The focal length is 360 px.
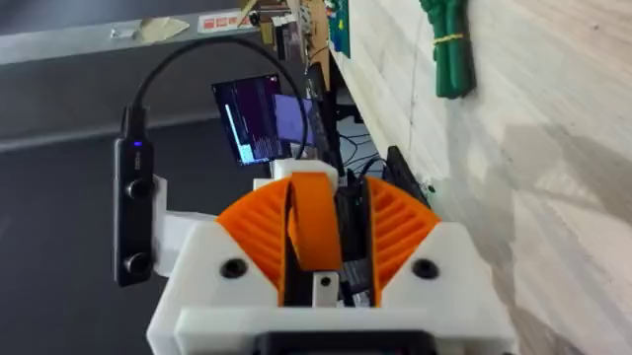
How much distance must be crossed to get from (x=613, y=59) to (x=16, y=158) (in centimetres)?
433.7

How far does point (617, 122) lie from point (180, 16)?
4.492 m

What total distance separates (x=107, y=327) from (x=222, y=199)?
3.972 ft

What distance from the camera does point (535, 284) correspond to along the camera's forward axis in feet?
0.844

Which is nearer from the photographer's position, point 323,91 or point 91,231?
point 323,91

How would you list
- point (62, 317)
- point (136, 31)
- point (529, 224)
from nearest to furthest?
point (529, 224) → point (62, 317) → point (136, 31)

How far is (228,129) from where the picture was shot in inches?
92.18

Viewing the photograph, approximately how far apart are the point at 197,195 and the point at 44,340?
1.360 m

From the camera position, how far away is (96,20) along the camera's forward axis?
3871 mm

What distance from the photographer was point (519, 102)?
243 millimetres

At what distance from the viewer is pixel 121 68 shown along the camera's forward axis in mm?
3329

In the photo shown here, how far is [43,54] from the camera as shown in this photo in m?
3.153

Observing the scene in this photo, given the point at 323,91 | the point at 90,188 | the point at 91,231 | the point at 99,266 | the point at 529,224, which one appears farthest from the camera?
the point at 90,188

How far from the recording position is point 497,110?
0.881 ft

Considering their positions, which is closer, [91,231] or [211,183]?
[91,231]

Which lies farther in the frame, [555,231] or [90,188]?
[90,188]

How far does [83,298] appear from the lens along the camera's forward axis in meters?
2.290

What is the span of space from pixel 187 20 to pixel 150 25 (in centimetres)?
41.1

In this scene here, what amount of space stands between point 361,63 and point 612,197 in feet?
1.541

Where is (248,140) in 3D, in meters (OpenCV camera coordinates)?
(-0.480, -0.213, 2.412)

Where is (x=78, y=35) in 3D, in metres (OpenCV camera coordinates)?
(-2.313, -1.318, 3.451)

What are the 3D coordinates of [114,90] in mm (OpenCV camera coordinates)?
(-1954, -781, 3421)

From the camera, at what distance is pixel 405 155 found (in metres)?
0.473
